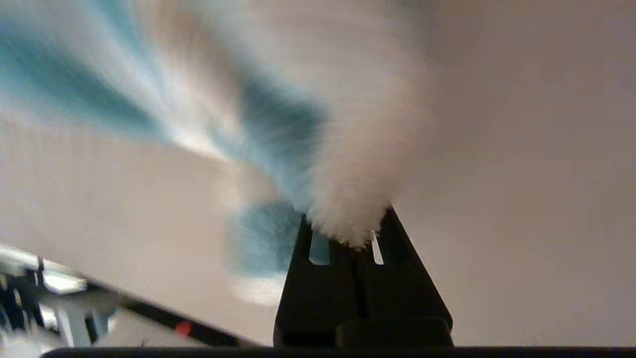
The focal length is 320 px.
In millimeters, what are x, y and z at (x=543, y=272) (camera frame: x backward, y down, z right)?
(-157, 45, 112)

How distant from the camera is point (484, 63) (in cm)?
14.0

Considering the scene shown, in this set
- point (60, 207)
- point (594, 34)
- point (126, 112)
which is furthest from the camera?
point (60, 207)

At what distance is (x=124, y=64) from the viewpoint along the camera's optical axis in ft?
0.63

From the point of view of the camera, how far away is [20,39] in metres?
0.21

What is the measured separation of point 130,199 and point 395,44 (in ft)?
0.70

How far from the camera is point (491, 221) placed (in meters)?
0.16

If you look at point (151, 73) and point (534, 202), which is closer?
point (534, 202)

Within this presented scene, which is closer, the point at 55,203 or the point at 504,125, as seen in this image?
the point at 504,125

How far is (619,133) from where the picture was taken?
0.429ft

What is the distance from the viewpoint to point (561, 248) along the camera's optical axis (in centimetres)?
15.1

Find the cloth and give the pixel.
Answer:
(348, 189)

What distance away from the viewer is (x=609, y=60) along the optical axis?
0.12 meters

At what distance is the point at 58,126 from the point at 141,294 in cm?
14.8

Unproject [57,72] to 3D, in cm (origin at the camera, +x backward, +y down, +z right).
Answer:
(-21.1, -7.2, -17.4)

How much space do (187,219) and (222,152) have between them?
2.64 inches

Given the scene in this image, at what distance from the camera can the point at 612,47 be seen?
0.12 metres

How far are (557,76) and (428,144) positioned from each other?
5.9cm
